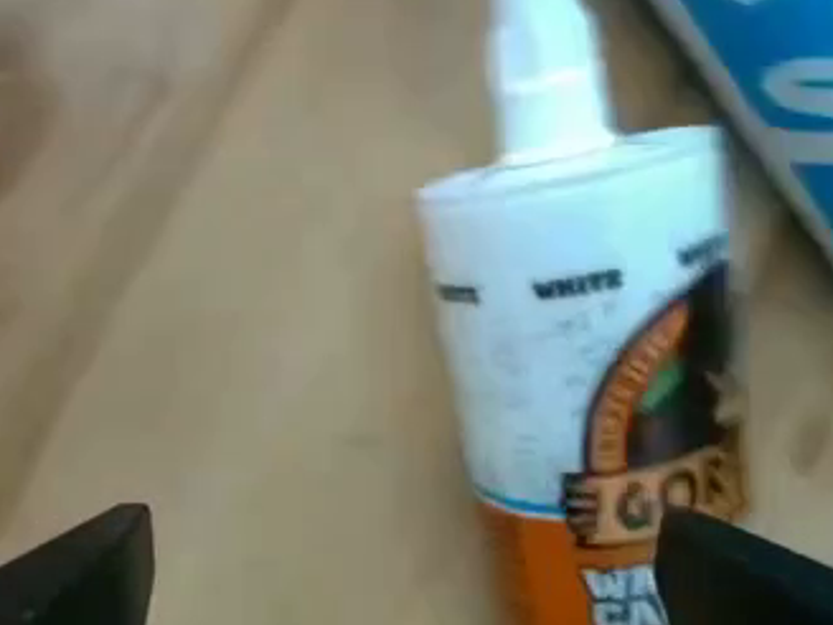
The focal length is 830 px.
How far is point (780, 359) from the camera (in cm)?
20.9
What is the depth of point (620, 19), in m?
0.166
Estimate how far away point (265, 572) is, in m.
0.153
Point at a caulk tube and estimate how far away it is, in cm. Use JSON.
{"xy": [577, 235], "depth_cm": 12.9}
